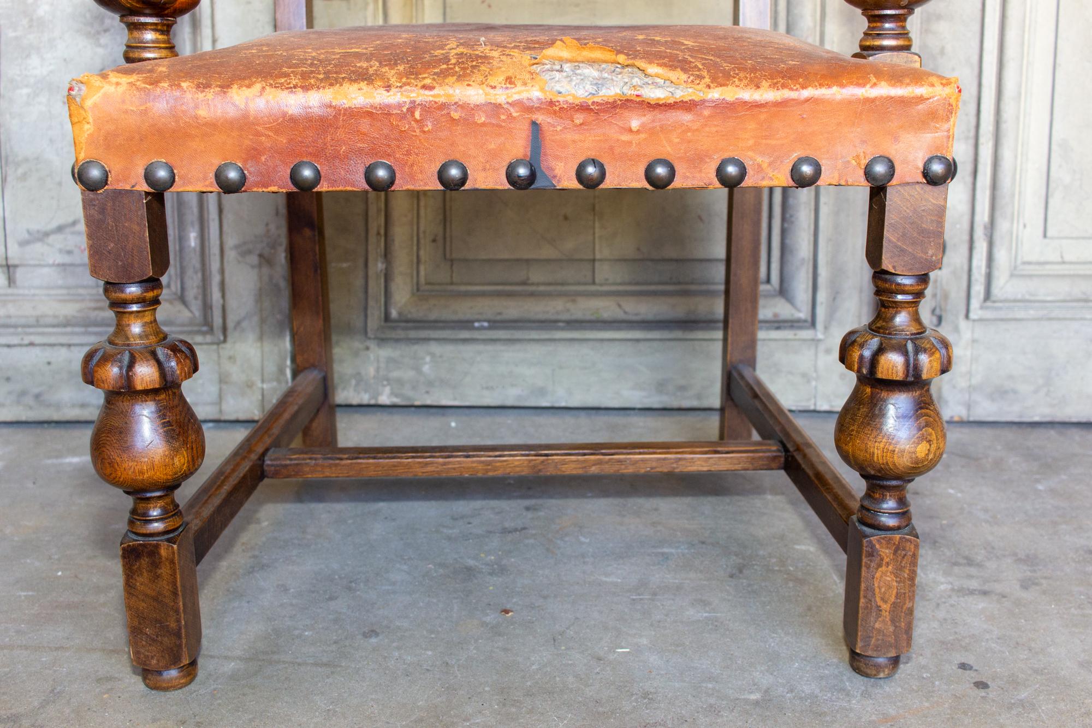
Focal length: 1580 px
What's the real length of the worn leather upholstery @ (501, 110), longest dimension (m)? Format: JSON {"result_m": 0.590}
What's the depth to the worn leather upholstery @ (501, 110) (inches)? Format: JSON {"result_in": 41.3}
